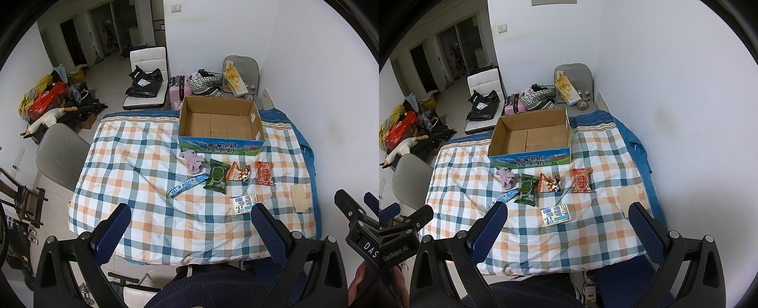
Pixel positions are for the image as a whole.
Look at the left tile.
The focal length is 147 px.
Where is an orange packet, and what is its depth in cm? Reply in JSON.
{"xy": [238, 174], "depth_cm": 55.4}
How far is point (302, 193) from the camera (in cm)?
52.4
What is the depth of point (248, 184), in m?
0.542
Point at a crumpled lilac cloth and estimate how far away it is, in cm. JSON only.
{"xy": [193, 162], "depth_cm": 57.2}
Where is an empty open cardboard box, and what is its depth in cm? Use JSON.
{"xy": [220, 125], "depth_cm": 66.6}
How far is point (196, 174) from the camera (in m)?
0.563
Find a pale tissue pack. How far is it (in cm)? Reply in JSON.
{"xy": [244, 204], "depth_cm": 50.7}
